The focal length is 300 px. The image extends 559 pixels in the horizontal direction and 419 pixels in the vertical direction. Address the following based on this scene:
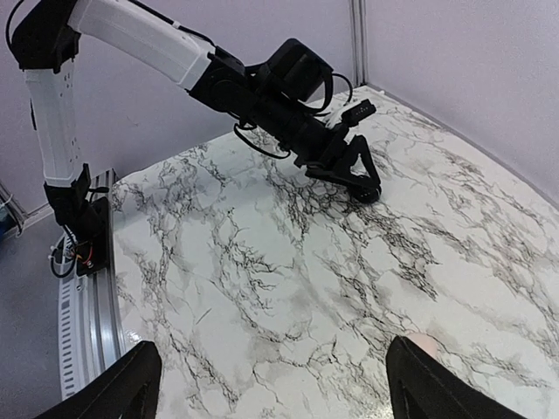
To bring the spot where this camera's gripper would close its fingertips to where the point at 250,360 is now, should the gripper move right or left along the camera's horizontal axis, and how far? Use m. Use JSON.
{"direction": "left", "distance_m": 0.026}

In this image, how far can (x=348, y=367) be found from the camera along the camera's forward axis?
290 millimetres

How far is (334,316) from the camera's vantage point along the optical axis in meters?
0.337

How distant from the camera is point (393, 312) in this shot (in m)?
0.325

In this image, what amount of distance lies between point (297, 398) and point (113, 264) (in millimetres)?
361

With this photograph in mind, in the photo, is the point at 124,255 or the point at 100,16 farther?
the point at 124,255

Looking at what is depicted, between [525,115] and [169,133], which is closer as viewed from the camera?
[525,115]

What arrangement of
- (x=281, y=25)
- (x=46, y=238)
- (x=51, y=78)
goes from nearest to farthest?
(x=51, y=78), (x=46, y=238), (x=281, y=25)

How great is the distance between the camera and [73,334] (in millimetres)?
364

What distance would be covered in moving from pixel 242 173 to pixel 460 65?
1.644 ft

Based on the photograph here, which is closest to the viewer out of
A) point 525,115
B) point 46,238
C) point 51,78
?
point 51,78

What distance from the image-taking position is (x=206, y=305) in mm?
376

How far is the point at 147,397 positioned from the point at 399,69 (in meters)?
0.796

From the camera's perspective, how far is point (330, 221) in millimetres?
444

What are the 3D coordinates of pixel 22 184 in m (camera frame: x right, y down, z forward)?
(-0.620, -0.057, 0.567)

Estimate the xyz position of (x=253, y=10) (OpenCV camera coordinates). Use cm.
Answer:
(-4.3, -45.2, 59.2)

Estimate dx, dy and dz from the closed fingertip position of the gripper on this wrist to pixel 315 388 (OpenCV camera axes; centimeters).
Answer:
(4.5, 14.1, 18.7)

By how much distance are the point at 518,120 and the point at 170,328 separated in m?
0.672

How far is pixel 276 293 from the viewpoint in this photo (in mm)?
374

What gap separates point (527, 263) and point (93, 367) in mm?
630

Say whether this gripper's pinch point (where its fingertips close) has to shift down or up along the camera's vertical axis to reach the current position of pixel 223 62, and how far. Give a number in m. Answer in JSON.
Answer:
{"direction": "up", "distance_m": 0.219}

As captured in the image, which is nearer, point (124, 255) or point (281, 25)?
point (124, 255)

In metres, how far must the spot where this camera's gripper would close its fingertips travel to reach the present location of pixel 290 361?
0.245

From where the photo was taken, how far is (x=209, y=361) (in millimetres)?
319

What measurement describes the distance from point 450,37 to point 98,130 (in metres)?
0.795

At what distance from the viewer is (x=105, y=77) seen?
542 mm

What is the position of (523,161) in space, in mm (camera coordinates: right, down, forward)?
(482, -89, 434)
